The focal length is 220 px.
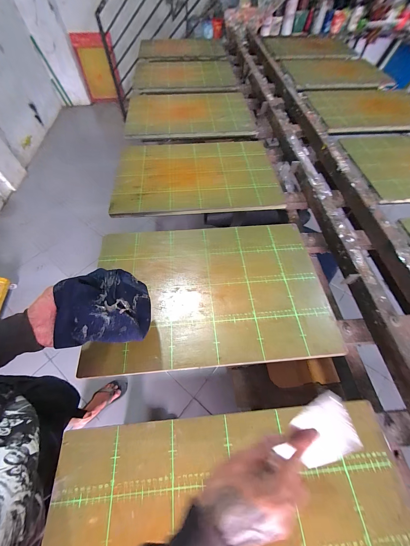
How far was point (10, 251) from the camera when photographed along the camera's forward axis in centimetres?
165.2

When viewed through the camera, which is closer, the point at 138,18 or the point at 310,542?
the point at 310,542

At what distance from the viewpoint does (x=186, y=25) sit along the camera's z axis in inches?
71.38

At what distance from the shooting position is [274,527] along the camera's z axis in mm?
225

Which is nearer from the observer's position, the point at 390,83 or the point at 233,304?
the point at 233,304

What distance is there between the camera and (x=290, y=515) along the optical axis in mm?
235

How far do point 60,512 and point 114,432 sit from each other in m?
0.120

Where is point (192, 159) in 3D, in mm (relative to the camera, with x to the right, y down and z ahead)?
(-50, -436, 856)

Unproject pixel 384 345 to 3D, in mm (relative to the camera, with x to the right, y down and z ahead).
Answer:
(392, 159, 487)

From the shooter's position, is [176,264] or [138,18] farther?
[138,18]

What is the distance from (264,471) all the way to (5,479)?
0.949ft

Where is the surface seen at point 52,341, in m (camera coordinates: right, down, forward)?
(-0.258, 0.117, 0.378)

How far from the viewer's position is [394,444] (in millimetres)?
425

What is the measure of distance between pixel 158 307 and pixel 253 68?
4.831 ft

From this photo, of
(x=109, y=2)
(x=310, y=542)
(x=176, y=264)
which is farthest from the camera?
(x=109, y=2)

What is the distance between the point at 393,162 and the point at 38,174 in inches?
103.68

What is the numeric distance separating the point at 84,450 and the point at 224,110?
4.329 ft

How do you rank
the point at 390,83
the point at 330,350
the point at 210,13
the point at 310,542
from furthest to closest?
the point at 210,13
the point at 390,83
the point at 330,350
the point at 310,542

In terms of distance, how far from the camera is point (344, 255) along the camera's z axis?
60.2 cm

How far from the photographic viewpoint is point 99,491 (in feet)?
1.229

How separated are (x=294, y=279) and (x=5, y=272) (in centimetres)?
192.0

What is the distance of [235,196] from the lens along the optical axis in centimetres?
77.3

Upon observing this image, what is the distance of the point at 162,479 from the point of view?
1.255 feet
